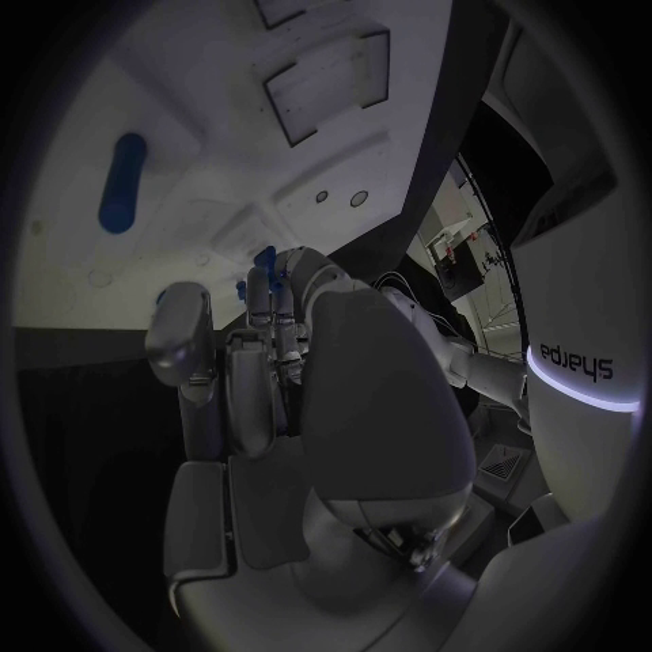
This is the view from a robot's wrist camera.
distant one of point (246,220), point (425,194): point (425,194)
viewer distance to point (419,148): 0.14 m
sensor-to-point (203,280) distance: 0.18 m
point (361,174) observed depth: 0.15 m
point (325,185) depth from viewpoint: 0.14 m
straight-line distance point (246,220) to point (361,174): 0.11 m
